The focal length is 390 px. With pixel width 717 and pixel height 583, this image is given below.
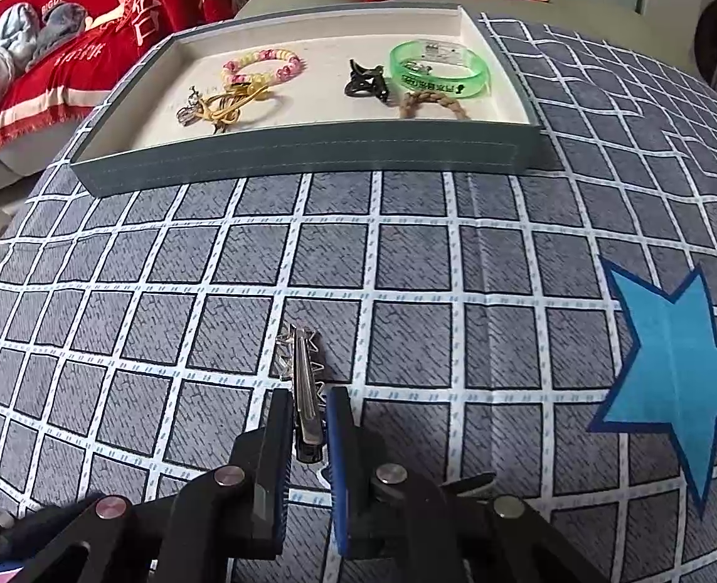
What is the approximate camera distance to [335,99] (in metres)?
0.245

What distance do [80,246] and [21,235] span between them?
3.21 inches

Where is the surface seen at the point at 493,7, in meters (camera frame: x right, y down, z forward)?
(0.285, -0.548, 0.569)

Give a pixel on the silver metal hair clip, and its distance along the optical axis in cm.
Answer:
(304,390), 13.1 cm

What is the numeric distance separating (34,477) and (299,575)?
144mm

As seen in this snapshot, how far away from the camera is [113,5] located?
91.8 cm

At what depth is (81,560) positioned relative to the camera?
1.80 inches

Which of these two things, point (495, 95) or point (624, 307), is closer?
point (624, 307)

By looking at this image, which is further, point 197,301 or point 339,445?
point 197,301

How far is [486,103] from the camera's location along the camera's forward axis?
9.32 inches

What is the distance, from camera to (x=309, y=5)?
0.564 metres

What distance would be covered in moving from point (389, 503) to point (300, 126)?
0.171m

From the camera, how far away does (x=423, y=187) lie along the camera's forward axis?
20.0cm

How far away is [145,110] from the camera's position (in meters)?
0.272

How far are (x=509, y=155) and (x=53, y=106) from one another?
1.162 meters

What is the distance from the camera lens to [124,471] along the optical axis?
0.131 m

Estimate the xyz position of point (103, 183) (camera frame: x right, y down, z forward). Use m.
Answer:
(-0.168, -0.076, 0.212)
